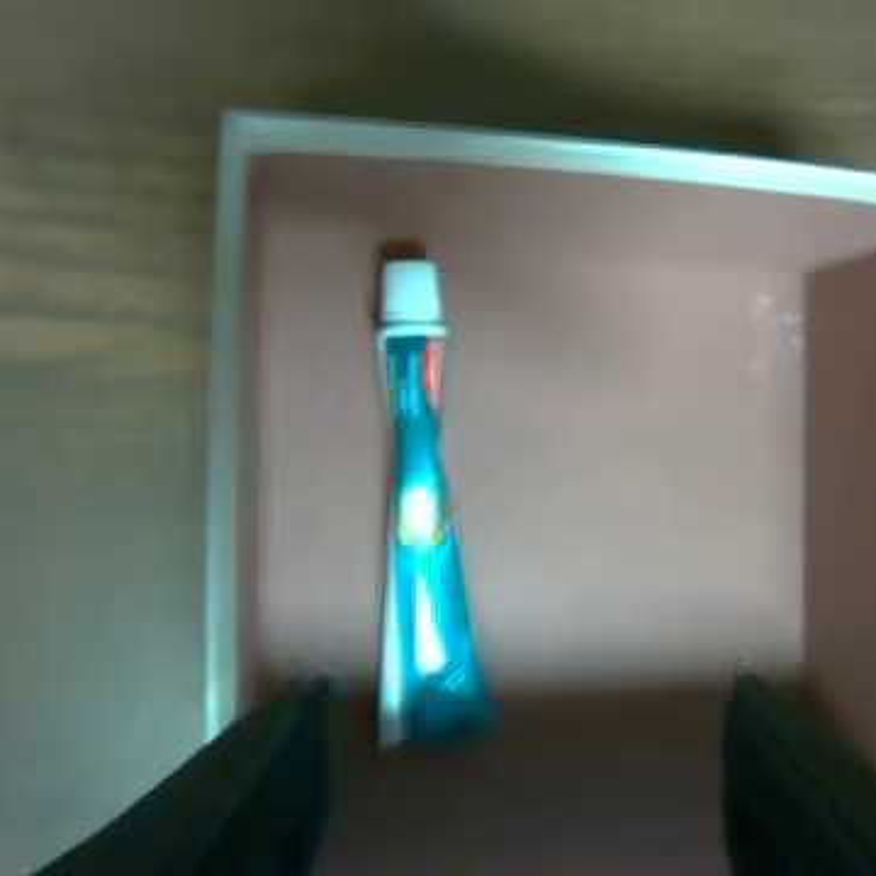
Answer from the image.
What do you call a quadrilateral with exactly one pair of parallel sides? A trapezoid (or trapezium)
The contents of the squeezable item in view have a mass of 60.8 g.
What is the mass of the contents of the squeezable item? The contents have a mass of 60.8 g.
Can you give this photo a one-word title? Inside
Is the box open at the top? Yes, it's open
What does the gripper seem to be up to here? Picking up or placing an item
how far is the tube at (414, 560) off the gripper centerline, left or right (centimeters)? left by 2.9
